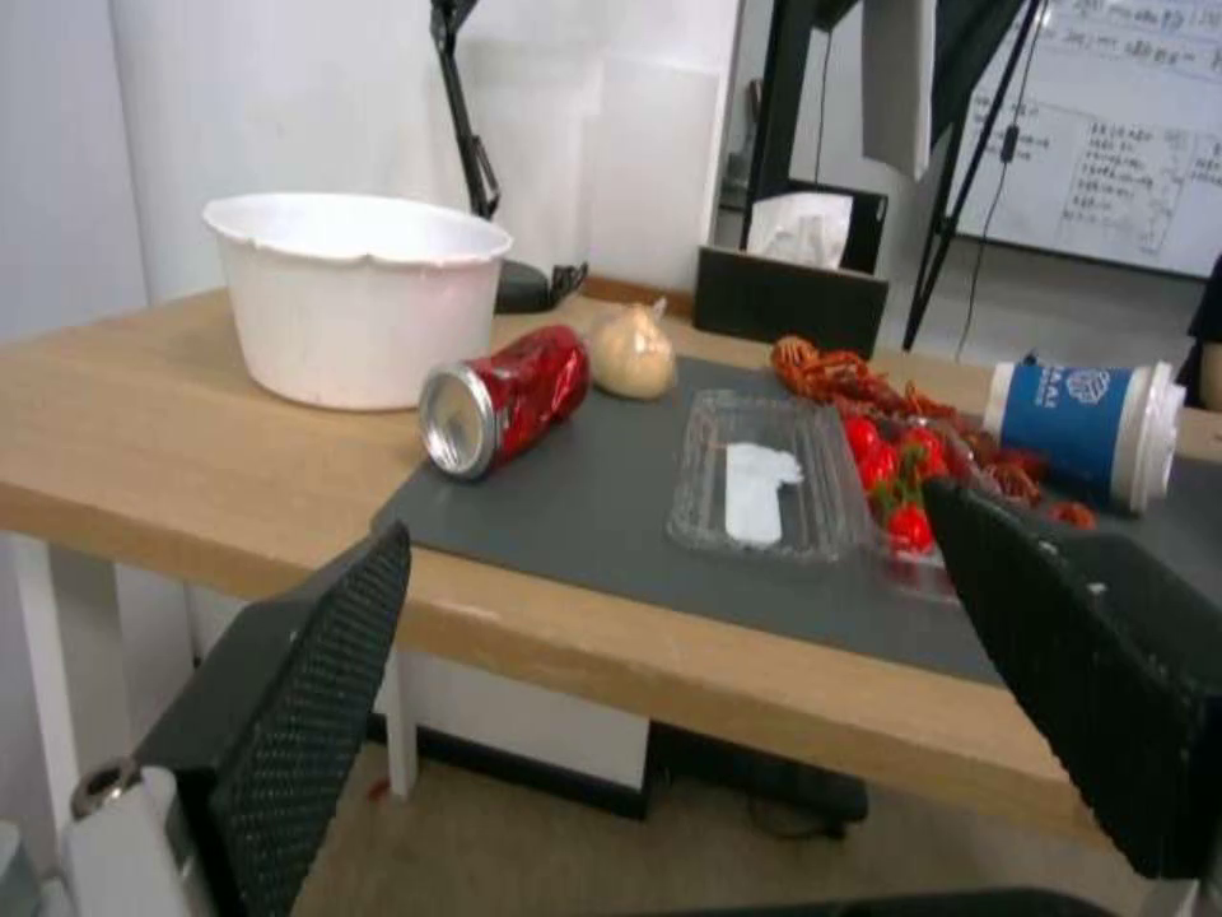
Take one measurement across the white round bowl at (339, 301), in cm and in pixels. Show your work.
Physical span ≈ 18.5 cm
Edges: (231, 295), (493, 310)
Span in pixels = √((493 - 231)² + (310 - 295)²) = 262 px
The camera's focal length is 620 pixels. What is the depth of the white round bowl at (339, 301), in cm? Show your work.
Depth = focal length × physical span / span in pixels = 620 × 18.5 / 262 = 43.8 cm
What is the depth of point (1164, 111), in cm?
216.3
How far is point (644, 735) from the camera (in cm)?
115.5
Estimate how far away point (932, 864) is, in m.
1.203
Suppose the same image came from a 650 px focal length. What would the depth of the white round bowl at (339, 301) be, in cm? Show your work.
Depth = focal length × physical span / span in pixels = 650 × 18.5 / 262 = 45.9 cm
